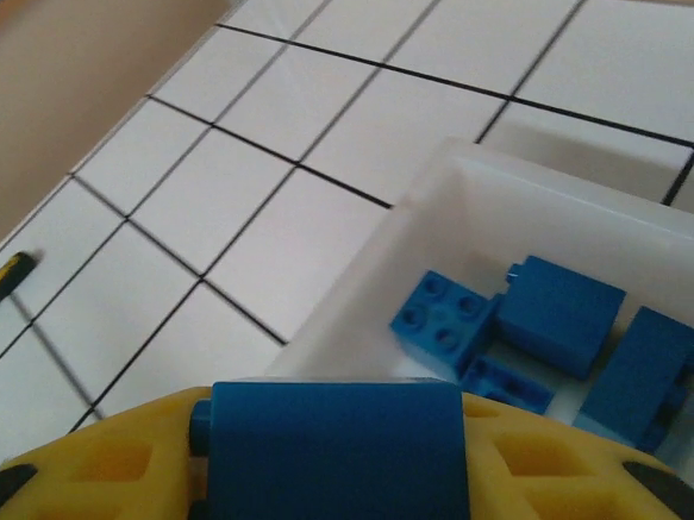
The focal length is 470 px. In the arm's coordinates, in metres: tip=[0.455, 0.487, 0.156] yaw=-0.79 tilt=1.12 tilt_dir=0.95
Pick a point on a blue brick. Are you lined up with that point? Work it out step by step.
Blue brick: at (331, 427)
Spot straight below the gripper: (323, 415)
Error right in the image ~ 0.010 m
Error up in the image ~ -0.010 m
Image right, in the arm's axes = (cos(yaw), sin(yaw)) = (cos(-0.79), sin(-0.79)) = (0.704, -0.710)
Image up, in the arm's axes = (-sin(yaw), cos(yaw)) = (0.710, 0.704)
Move = error right * image right + error up * image up = 0.010 * (0.704, -0.710) + (-0.010) * (0.710, 0.704) = (0.000, -0.014) m
New position = tip + move = (0.455, 0.487) + (0.000, -0.014) = (0.455, 0.473) m
Distance to move = sqrt(0.000**2 + (-0.014)**2) = 0.014 m
Lined up (within 0.02 m)? 0.014 < 0.02, so yes
